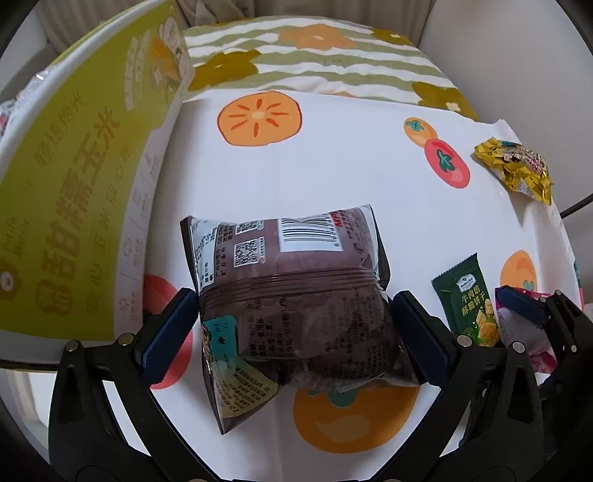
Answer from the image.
Locate the table and estimate the distance from the camera (cm). Answer: (334, 178), 17.7 centimeters
How big is the depth gap between pixel (411, 133) and pixel (105, 209)? Answer: 12.0 centimeters
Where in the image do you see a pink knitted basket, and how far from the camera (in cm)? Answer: no pink knitted basket in view
Find the brown snack bag and give the pixel. Answer: (293, 297)
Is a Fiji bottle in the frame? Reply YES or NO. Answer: NO
